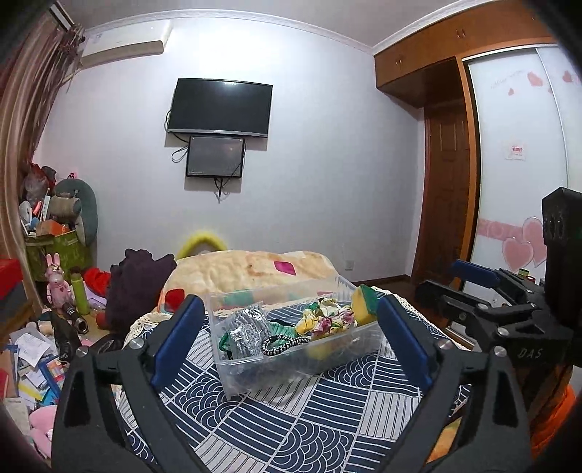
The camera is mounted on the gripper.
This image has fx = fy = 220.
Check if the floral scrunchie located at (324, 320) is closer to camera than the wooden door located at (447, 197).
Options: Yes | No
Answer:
Yes
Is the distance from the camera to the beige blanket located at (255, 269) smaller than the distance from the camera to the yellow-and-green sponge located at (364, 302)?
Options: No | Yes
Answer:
No
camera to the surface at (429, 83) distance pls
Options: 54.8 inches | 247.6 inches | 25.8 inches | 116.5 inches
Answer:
54.8 inches
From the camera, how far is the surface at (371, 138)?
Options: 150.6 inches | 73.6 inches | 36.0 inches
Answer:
73.6 inches
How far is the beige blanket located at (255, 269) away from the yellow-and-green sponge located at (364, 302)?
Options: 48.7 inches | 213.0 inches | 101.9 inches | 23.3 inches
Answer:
23.3 inches
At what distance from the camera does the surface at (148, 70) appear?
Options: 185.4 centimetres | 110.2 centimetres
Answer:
110.2 centimetres
